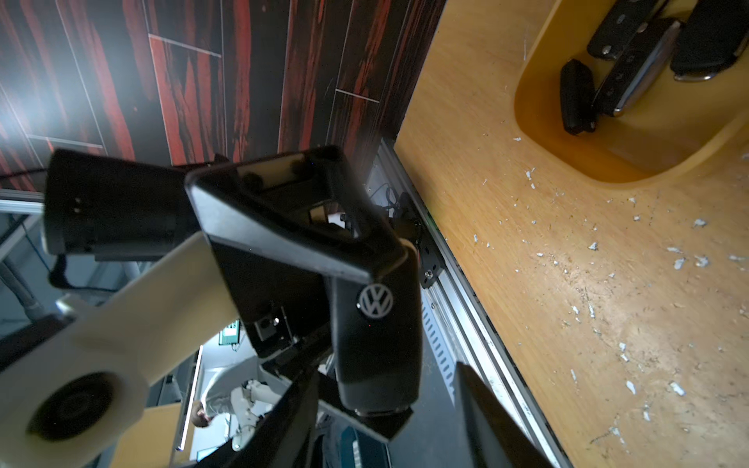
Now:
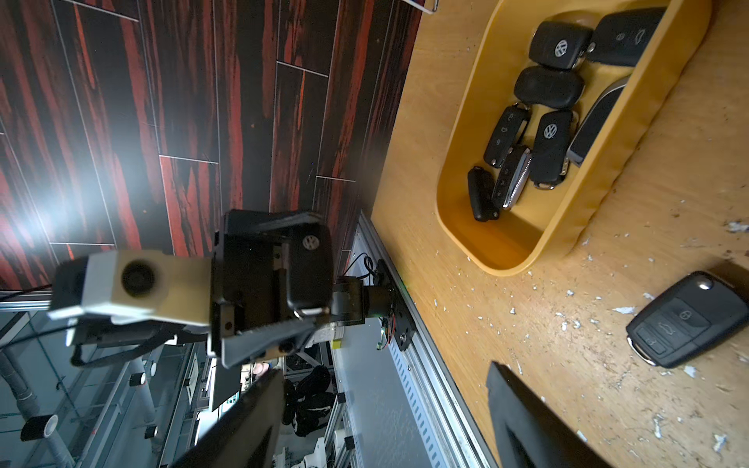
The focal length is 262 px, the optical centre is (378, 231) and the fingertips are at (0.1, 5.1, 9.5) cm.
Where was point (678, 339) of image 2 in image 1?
out of view
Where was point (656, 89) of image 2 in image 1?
out of view
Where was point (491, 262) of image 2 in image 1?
[598, 177]
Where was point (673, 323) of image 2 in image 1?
out of view
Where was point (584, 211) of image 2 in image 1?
out of view
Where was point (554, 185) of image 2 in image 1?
[714, 73]
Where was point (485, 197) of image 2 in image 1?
[582, 101]
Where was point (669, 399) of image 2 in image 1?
out of view
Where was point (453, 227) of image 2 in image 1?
[536, 138]
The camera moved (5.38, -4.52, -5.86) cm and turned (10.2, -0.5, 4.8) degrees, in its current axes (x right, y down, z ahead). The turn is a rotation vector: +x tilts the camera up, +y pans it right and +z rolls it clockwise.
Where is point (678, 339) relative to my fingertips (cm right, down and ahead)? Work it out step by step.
Same point in image 1: out of view, so can't triangulate
Depth ~ 16.7 cm
Right of the camera ~ 19.2 cm
Down from the camera ~ 6.5 cm
Offset = (right, down, depth) - fingertips = (19.2, 6.5, 16.7) - (0.1, 5.1, 9.5) = (19.1, 1.4, 7.2) cm
If I closed now, would that point be between the fingertips? no
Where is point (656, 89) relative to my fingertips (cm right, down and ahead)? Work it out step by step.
Same point in image 1: out of view, so can't triangulate
Depth ~ 16.8 cm
Right of the camera ~ 17.9 cm
Down from the camera ~ -8.5 cm
Offset = (right, down, depth) - fingertips = (17.9, -8.5, 16.8) - (0.1, 5.1, 9.5) = (17.8, -13.6, 7.3) cm
If I closed now, would that point be between the fingertips? no
